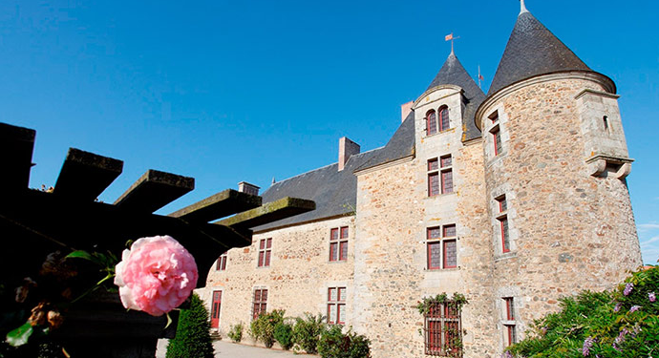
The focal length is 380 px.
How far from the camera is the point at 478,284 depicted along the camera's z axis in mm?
9345

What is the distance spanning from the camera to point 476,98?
1150 centimetres

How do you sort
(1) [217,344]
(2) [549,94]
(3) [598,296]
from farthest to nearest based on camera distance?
1. (1) [217,344]
2. (2) [549,94]
3. (3) [598,296]

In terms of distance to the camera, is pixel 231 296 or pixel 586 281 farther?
pixel 231 296

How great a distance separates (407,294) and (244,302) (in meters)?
8.25

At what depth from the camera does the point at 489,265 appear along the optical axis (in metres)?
9.29

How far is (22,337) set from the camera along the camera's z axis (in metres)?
1.18

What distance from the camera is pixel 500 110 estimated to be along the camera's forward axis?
910 cm

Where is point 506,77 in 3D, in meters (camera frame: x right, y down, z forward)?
(4.32, -2.47, 9.26)

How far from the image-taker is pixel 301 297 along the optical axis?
547 inches

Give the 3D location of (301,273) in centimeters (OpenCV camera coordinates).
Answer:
(-105, 354, 1426)

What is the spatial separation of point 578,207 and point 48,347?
8.29 metres

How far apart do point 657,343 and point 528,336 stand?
3796mm

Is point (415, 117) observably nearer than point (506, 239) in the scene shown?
No

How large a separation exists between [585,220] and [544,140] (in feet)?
6.03

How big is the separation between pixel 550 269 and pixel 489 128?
376cm

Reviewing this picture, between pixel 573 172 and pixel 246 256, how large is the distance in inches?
513

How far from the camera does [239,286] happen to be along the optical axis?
1662 cm

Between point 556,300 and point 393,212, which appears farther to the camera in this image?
point 393,212

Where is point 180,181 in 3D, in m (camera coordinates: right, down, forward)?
(-0.70, 0.01, 1.82)

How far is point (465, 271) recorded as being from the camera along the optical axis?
9638 mm

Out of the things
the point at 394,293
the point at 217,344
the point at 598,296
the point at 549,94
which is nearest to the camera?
the point at 598,296

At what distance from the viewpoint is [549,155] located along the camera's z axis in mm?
7927
